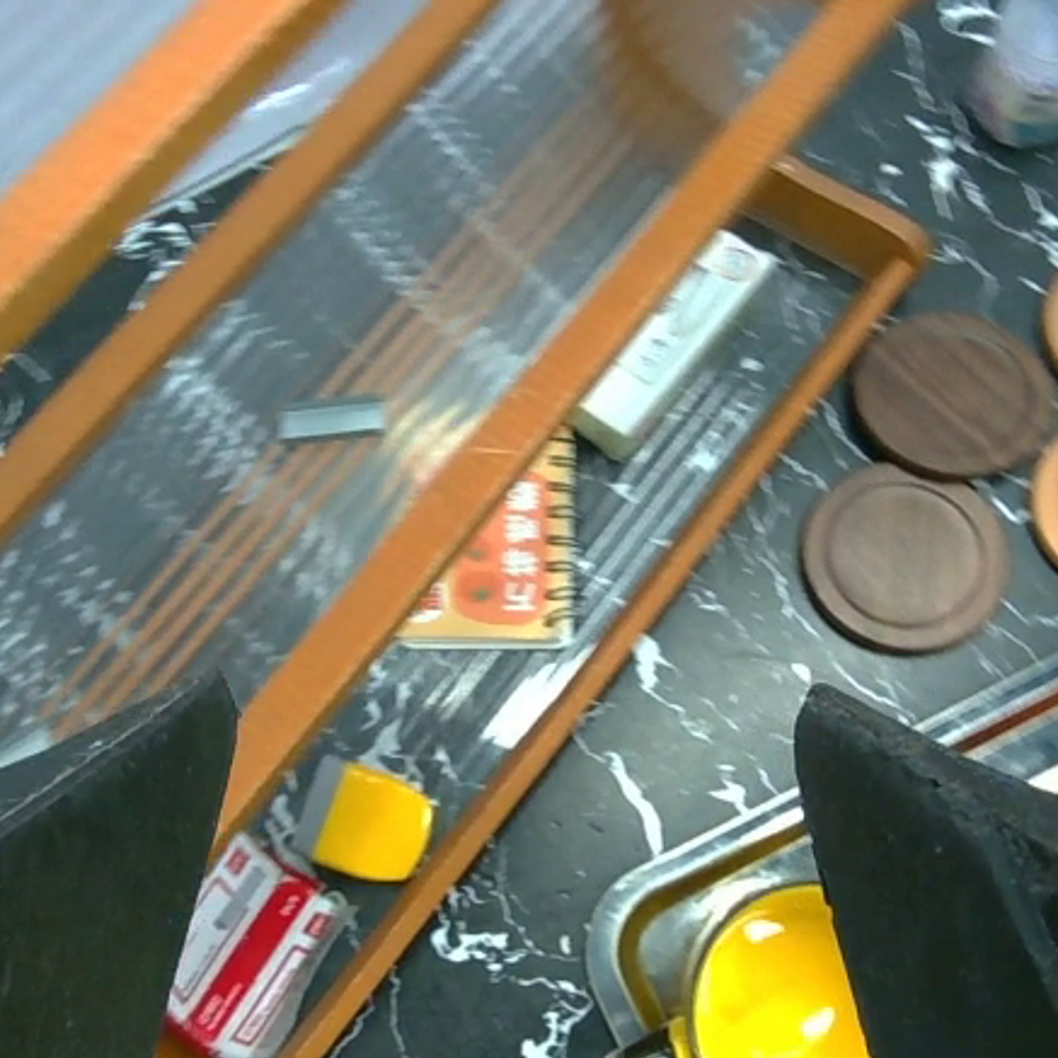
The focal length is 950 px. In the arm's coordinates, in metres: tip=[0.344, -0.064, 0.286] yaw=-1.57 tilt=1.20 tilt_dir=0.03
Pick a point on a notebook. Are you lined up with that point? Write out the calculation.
Notebook: at (507, 594)
Going straight down, the gripper lands at: (573, 839)
Error right in the picture ≈ -0.027 m
Error up in the picture ≈ 0.106 m
Picture right, in the arm's axes = (cos(yaw), sin(yaw)) = (cos(-1.57), sin(-1.57)) = (0.001, -1.000)
Picture up, in the arm's axes = (-sin(yaw), cos(yaw)) = (1.000, 0.001)
Move = error right · picture right + error up · picture up = -0.027 · (0.001, -1.000) + 0.106 · (1.000, 0.001) = (0.106, 0.027) m
New position = tip + move = (0.344, -0.064) + (0.106, 0.027) = (0.450, -0.037) m
Distance to move = √(0.106² + 0.027²) = 0.109 m
Lined up (within 0.02 m)? 0.109 ≥ 0.02, so no
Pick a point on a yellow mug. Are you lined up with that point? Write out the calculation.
Yellow mug: at (766, 1042)
Going straight down, the gripper lands at: (573, 839)
Error right in the picture ≈ 0.074 m
Error up in the picture ≈ -0.077 m
Picture right, in the arm's axes = (cos(yaw), sin(yaw)) = (cos(-1.57), sin(-1.57)) = (0.001, -1.000)
Picture up, in the arm's axes = (-sin(yaw), cos(yaw)) = (1.000, 0.001)
Move = error right · picture right + error up · picture up = 0.074 · (0.001, -1.000) + (-0.077) · (1.000, 0.001) = (-0.077, -0.074) m
New position = tip + move = (0.344, -0.064) + (-0.077, -0.074) = (0.267, -0.138) m
Distance to move = √((-0.077)² + (-0.074)²) = 0.107 m
Lined up (within 0.02 m)? 0.107 ≥ 0.02, so no
